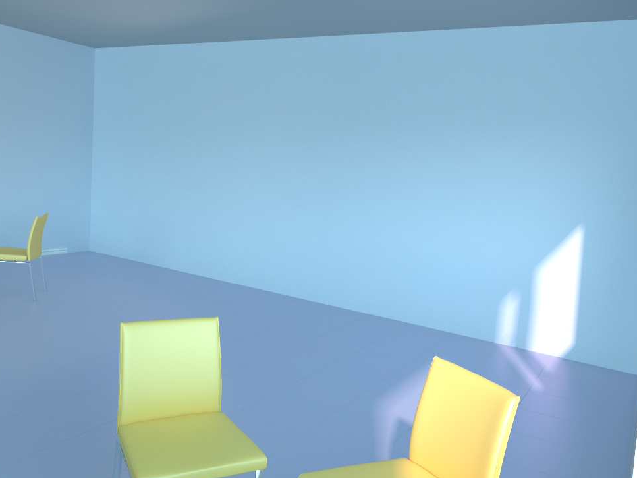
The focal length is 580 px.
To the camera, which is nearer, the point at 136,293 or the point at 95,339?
the point at 95,339

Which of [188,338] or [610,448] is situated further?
[610,448]

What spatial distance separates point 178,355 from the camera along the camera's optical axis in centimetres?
204

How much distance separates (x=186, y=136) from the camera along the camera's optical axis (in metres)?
6.37

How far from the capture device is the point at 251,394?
3219 mm

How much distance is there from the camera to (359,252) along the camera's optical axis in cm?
527

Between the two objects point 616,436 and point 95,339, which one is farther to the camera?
point 95,339

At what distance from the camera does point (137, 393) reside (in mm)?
1958

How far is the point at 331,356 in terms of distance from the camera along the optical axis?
3981mm

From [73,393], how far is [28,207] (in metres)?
4.28

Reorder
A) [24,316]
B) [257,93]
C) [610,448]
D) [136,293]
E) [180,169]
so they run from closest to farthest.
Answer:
1. [610,448]
2. [24,316]
3. [136,293]
4. [257,93]
5. [180,169]

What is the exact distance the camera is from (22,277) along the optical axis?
565cm

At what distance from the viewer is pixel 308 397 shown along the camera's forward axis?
3.23 metres

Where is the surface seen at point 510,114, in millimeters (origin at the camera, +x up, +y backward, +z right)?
(987, -4639, 1519)

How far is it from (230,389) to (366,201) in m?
2.44

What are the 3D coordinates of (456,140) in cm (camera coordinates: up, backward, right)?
(82, -484, 114)

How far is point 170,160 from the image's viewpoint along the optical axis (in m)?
6.53

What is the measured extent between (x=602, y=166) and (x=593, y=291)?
919 mm

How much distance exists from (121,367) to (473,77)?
387 cm

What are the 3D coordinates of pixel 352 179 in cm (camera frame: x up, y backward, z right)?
(54, -529, 31)

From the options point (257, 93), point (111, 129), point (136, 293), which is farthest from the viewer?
point (111, 129)

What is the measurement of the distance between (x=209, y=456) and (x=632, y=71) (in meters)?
4.04

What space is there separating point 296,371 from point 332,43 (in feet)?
10.7
